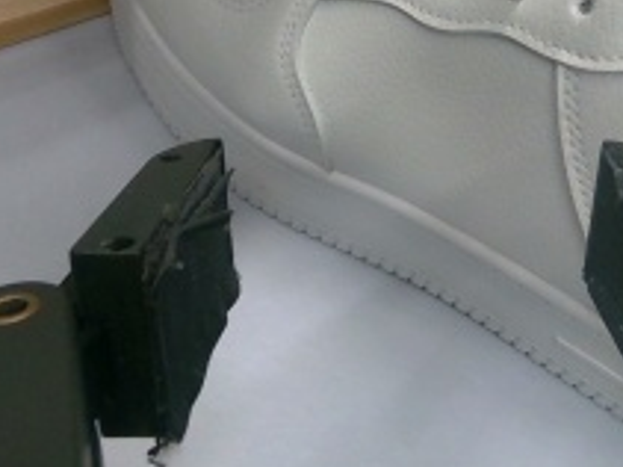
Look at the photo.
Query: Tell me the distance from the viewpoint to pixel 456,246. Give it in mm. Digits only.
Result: 169
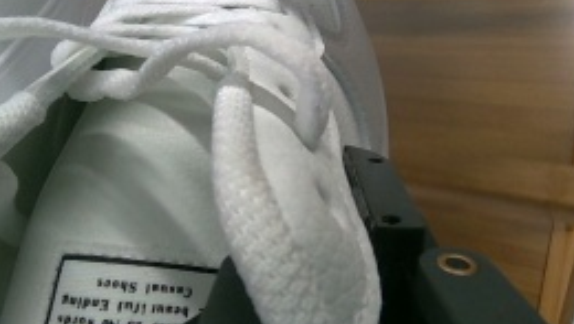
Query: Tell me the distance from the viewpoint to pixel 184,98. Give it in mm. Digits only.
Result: 115
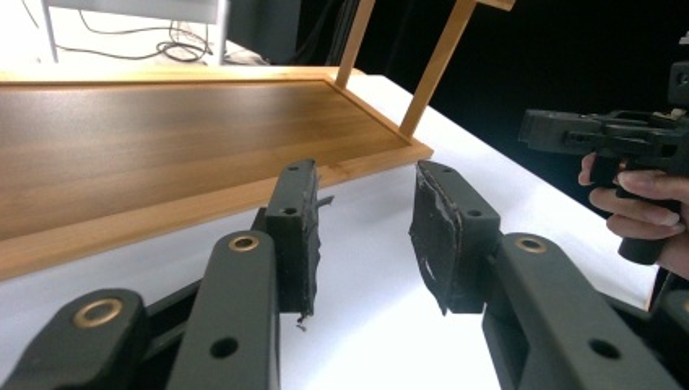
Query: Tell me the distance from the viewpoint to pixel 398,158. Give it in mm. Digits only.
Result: 407
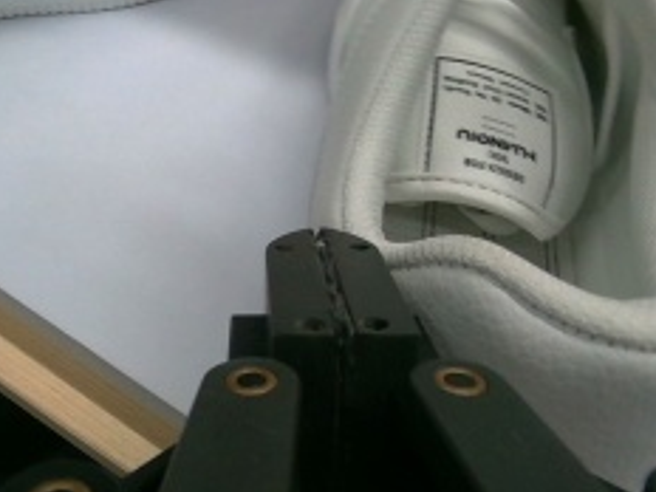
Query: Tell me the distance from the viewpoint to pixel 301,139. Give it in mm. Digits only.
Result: 247
